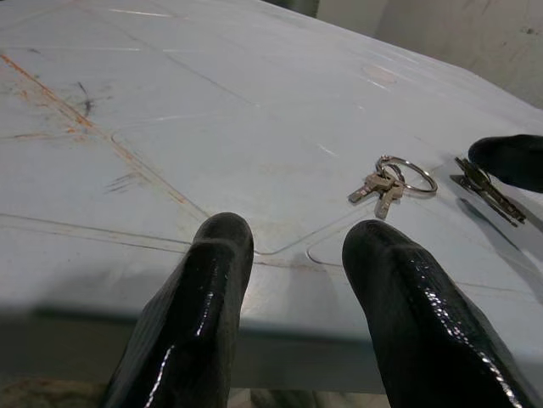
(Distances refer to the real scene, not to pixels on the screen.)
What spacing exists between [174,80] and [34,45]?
8.9cm

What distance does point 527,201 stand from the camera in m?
0.249

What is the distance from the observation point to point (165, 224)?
134 mm

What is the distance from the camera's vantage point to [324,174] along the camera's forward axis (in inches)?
7.88

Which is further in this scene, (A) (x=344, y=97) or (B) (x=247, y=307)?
(A) (x=344, y=97)

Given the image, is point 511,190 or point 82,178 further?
point 511,190

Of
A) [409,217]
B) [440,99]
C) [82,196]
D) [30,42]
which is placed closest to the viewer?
[82,196]

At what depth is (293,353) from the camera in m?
0.119

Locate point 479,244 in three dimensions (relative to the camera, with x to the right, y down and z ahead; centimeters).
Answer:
(11.1, 2.1, 18.8)

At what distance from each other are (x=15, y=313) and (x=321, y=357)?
0.314 ft

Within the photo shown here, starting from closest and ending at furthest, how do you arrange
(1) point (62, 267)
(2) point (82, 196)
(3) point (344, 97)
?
(1) point (62, 267) → (2) point (82, 196) → (3) point (344, 97)

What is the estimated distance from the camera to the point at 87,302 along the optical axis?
0.101m

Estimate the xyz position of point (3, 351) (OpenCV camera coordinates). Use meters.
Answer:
(-0.082, 0.043, 0.103)

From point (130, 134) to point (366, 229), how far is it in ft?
0.438

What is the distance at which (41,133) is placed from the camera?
15.6cm

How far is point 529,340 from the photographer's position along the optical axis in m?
0.141

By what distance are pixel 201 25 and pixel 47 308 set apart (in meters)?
0.384

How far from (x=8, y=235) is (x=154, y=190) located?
0.053 m

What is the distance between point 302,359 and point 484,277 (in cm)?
10.3

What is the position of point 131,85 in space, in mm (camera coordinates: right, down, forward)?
(-93, -77, 219)

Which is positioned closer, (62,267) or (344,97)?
(62,267)

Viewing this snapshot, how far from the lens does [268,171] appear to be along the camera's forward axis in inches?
7.34

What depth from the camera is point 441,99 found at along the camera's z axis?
1.450ft
